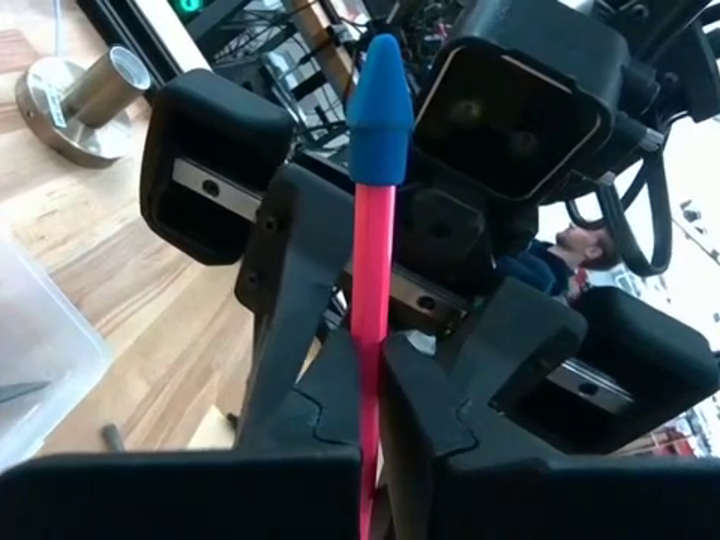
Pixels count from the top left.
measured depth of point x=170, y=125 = 5.8 in.
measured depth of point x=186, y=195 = 6.9 in.
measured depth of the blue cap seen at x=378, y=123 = 3.3 in.
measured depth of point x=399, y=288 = 6.4 in.
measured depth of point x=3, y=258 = 11.4 in.
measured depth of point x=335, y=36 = 56.5 in.
